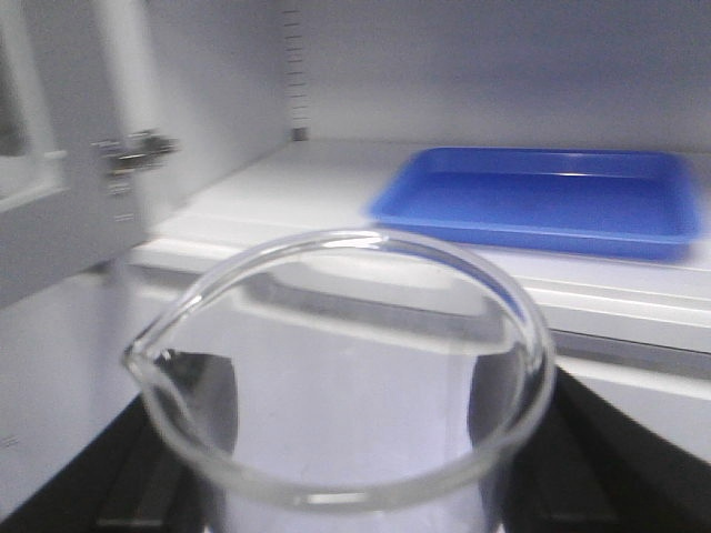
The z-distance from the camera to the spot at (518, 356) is 98mm.
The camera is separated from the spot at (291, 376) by 123mm.
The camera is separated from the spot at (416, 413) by 121mm.
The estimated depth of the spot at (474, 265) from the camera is 114mm.
